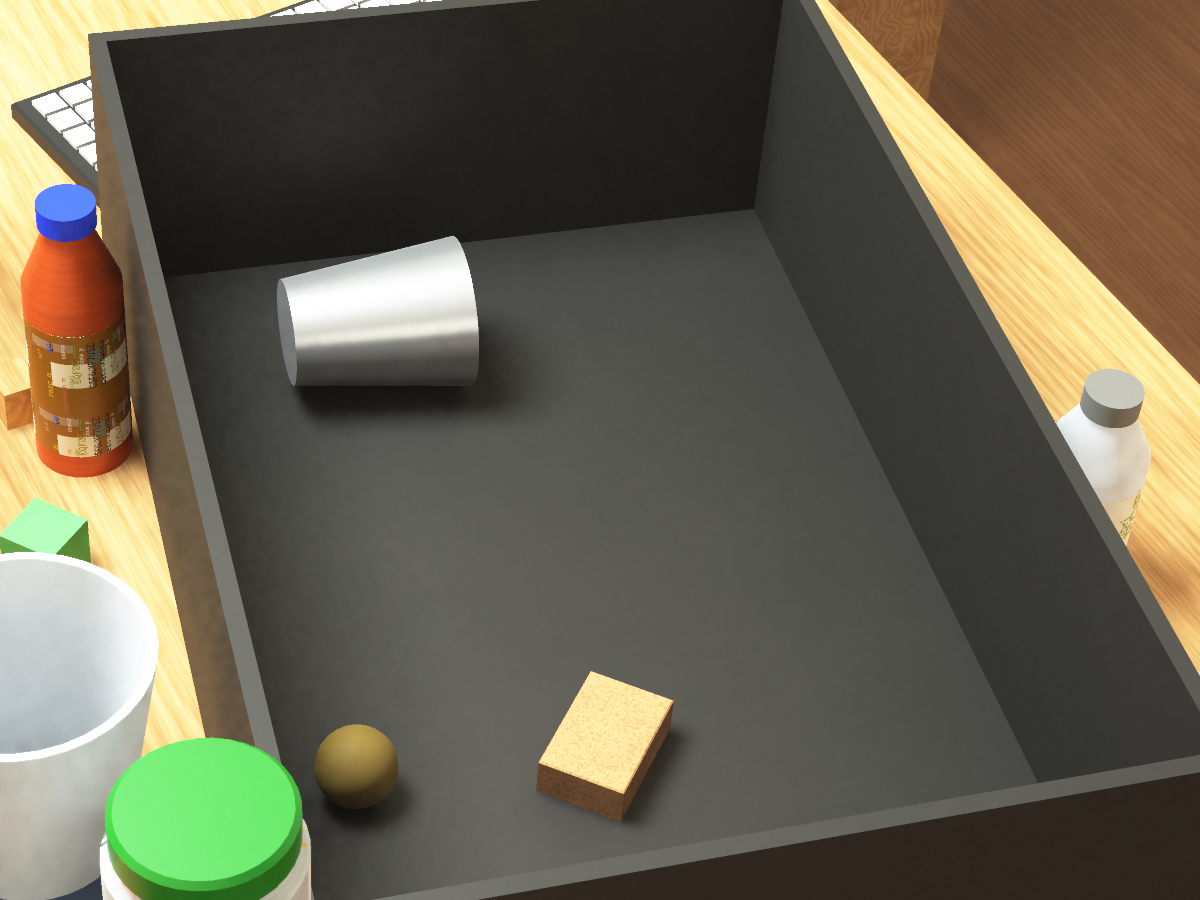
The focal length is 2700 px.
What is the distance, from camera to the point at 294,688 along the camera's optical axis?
133.6 cm

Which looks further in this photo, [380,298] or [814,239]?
[814,239]

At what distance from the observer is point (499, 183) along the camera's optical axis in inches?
62.00

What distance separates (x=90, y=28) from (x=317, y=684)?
0.58m

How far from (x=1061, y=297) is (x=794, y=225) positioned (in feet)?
0.56

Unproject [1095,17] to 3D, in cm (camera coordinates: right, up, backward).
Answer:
(58.1, 50.7, -316.3)

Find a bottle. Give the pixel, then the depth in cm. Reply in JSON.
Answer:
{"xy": [76, 339], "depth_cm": 137.1}

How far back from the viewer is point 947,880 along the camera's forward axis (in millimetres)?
1122

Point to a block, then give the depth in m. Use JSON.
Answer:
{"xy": [15, 393], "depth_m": 1.445}

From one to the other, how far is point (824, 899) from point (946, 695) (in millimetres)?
276

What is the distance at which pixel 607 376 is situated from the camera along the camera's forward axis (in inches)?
59.89

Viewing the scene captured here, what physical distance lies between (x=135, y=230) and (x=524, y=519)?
10.28 inches

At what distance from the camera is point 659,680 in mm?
1357

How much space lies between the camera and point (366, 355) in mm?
1448

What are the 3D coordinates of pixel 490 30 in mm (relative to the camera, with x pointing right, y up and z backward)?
(-61, 233, -1498)

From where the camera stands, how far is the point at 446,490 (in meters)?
1.45

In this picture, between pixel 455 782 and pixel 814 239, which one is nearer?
pixel 455 782

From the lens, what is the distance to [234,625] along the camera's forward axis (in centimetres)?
113.8

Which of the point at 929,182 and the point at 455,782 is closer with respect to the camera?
the point at 455,782
